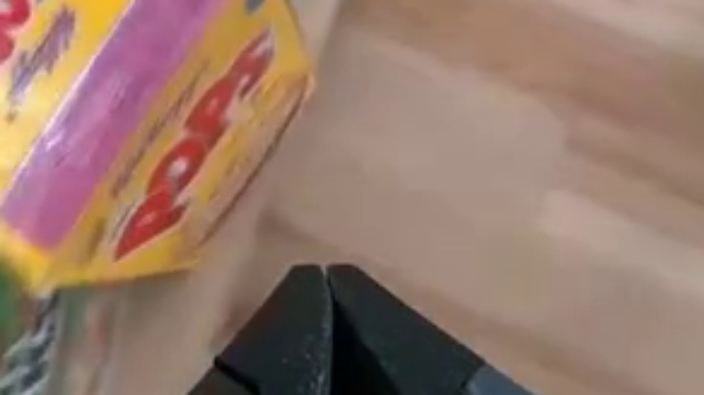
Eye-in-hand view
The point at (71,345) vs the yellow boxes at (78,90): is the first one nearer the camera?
no

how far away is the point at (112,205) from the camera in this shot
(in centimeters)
approx. 13.6 cm

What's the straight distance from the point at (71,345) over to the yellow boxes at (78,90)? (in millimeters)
approx. 95 mm

